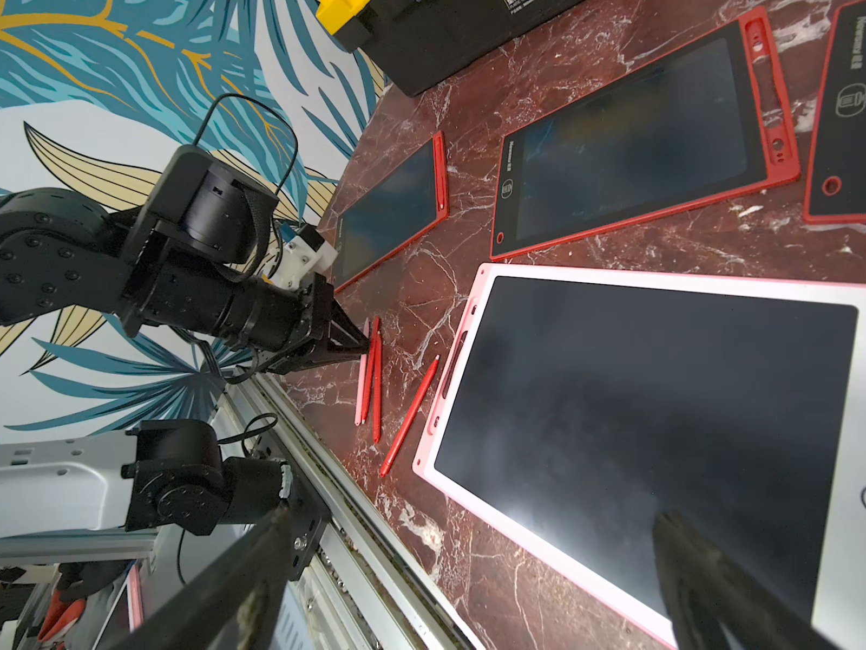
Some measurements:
> How far forward is the red tablet near x=682, y=138, measured from the fingertips along where the gripper points? Use m. Just the number.
0.235
> to reach the red stylus near x=426, y=382 do the jaws go right? (Y/N)
N.
> Forward gap along the tool axis between gripper tips and the red stylus near x=426, y=382? Use m. Just the number.
0.222
> Please give the horizontal and the vertical move that line up the jaws with the red tablet near x=682, y=138. Use m. Just the number. Count right and up as positive.
(0.155, 0.079)
